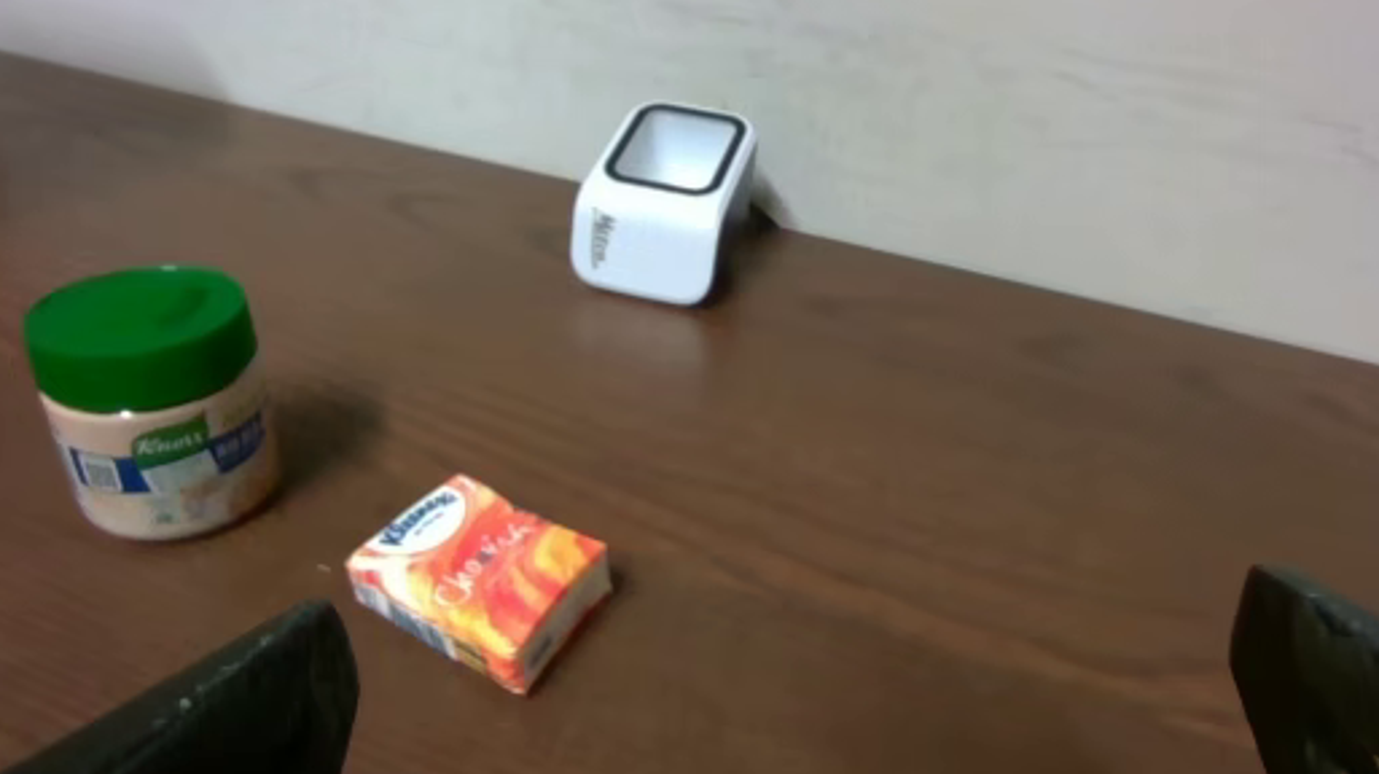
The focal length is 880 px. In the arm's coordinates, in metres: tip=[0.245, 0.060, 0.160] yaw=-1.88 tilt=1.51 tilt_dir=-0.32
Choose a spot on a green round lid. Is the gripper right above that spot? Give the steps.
Green round lid: pixel (141, 334)
Where the gripper would land: below the picture
Gap right in the picture ≈ -0.204 m
Gap up in the picture ≈ 0.187 m
Picture right, in the arm's axes = (cos(yaw), sin(yaw)) = (cos(-1.88), sin(-1.88)) = (-0.304, -0.953)
Picture up, in the arm's axes = (-sin(yaw), cos(yaw)) = (0.953, -0.304)
Move = gap right * picture right + gap up * picture up = -0.204 * (-0.304, -0.953) + 0.187 * (0.953, -0.304) = (0.240, 0.138) m
Goal = tip + move = (0.245, 0.060) + (0.240, 0.138) = (0.485, 0.198) m
Distance to move = sqrt(0.240^2 + 0.138^2) = 0.277 m
Lined up (within 0.02 m)? 0.277 >= 0.02, so no
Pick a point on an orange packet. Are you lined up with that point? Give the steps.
Orange packet: pixel (474, 573)
Where the gripper would land: below the picture
Gap right in the picture ≈ -0.084 m
Gap up in the picture ≈ 0.147 m
Picture right, in the arm's axes = (cos(yaw), sin(yaw)) = (cos(-1.88), sin(-1.88)) = (-0.304, -0.953)
Picture up, in the arm's axes = (-sin(yaw), cos(yaw)) = (0.953, -0.304)
Move = gap right * picture right + gap up * picture up = -0.084 * (-0.304, -0.953) + 0.147 * (0.953, -0.304) = (0.166, 0.035) m
Goal = tip + move = (0.245, 0.060) + (0.166, 0.035) = (0.411, 0.095) m
Distance to move = sqrt(0.166^2 + 0.035^2) = 0.170 m
Lined up (within 0.02 m)? 0.170 >= 0.02, so no
